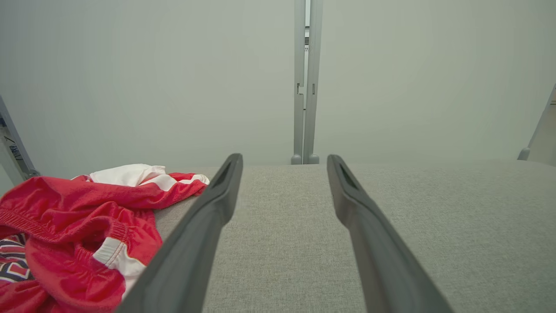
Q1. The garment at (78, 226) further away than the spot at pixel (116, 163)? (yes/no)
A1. no

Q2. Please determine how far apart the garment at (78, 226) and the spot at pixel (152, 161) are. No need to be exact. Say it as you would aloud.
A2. sixty-two centimetres

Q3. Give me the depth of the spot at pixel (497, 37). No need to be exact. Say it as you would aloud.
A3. sixty-eight centimetres

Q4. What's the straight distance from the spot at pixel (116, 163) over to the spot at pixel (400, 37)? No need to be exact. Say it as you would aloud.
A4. one hundred nine centimetres

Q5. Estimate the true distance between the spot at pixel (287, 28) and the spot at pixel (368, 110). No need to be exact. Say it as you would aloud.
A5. thirty-nine centimetres

